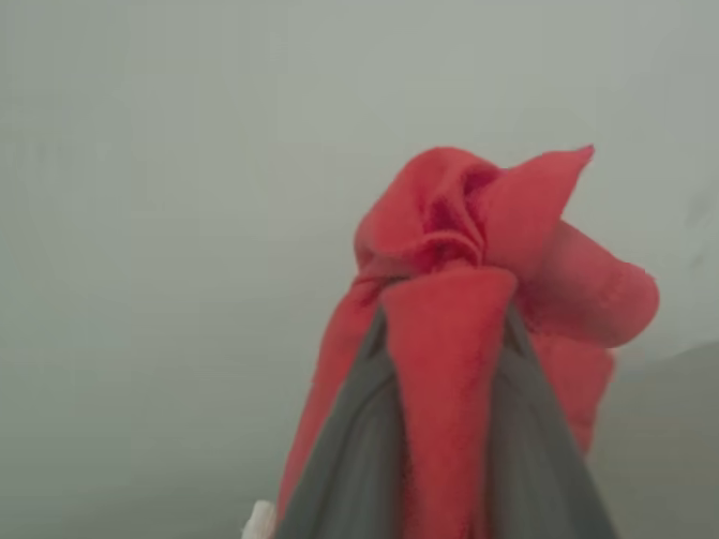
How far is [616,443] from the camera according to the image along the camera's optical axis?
42.8cm

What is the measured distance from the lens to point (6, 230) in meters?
0.430

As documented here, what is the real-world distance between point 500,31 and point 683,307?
49.6cm

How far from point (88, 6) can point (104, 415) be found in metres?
0.330

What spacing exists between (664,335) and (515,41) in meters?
0.495

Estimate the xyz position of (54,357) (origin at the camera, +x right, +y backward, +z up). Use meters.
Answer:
(-0.240, -0.477, -0.069)

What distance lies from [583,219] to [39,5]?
0.523m

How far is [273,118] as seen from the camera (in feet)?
1.456

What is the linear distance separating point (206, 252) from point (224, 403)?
0.155 m

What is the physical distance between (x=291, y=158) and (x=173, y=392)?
238 millimetres

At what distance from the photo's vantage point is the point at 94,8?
15.13 inches

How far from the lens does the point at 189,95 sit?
0.422 metres

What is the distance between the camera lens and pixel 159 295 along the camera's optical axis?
47.9 centimetres

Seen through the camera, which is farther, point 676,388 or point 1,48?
point 676,388

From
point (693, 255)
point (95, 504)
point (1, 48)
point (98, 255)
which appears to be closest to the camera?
point (1, 48)

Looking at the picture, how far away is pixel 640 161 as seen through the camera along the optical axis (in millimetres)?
569

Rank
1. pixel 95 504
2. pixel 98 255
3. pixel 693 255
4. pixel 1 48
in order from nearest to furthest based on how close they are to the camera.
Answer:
pixel 1 48 < pixel 98 255 < pixel 95 504 < pixel 693 255

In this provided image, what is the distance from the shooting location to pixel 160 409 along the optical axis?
522 millimetres

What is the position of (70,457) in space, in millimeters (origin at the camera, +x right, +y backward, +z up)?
(-246, -516, -162)

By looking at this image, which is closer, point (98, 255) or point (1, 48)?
point (1, 48)

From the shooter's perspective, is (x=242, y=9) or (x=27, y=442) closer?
(x=242, y=9)

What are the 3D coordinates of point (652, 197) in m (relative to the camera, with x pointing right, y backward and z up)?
(0.362, -0.596, 0.089)

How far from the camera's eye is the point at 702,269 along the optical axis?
67.7 cm
